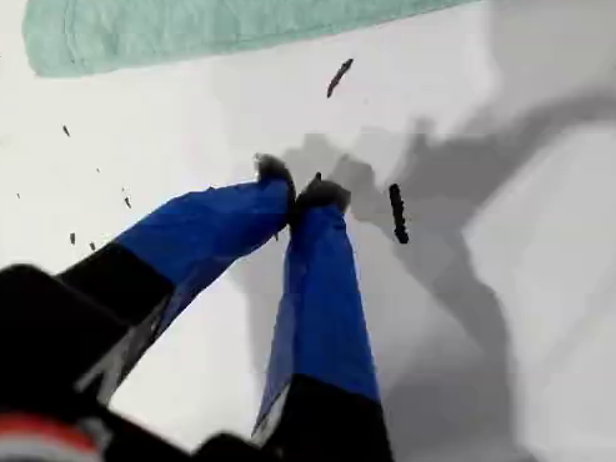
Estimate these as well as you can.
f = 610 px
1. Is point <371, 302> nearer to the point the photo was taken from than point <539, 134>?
No.
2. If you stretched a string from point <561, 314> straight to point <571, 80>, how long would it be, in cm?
Approx. 5.5 centimetres.
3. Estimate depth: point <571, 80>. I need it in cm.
Approx. 13.5 centimetres.
